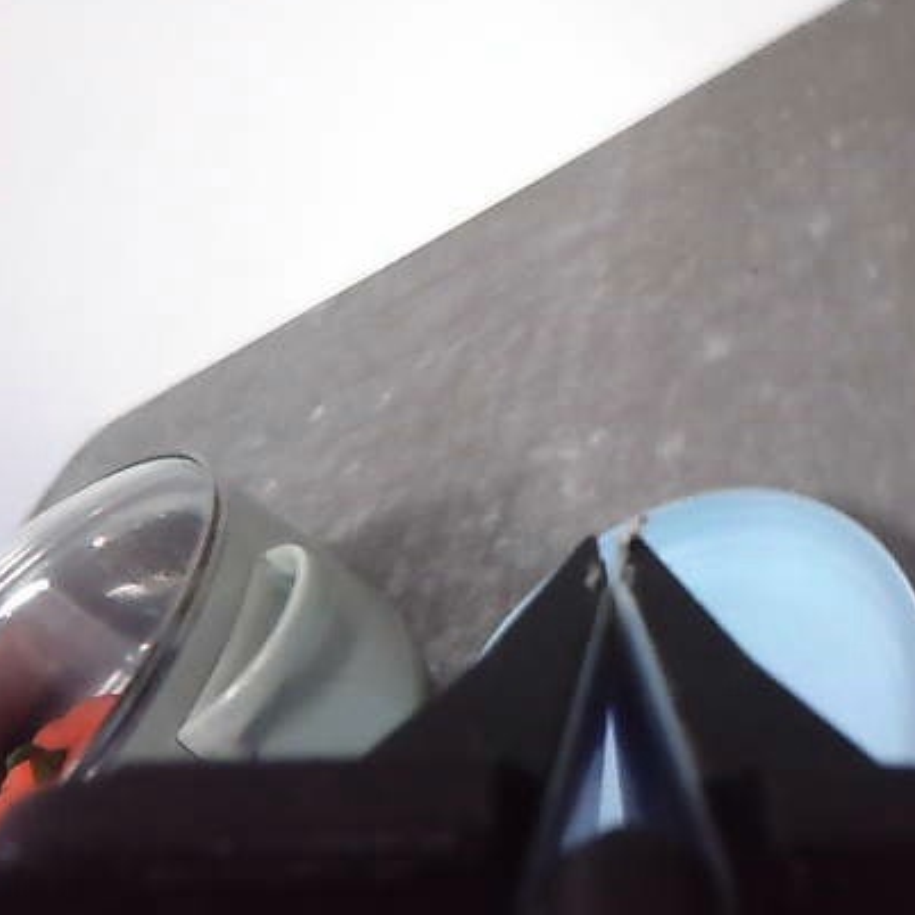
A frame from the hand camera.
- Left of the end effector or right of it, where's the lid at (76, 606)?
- left
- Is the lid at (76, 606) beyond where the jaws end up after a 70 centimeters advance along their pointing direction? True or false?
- false
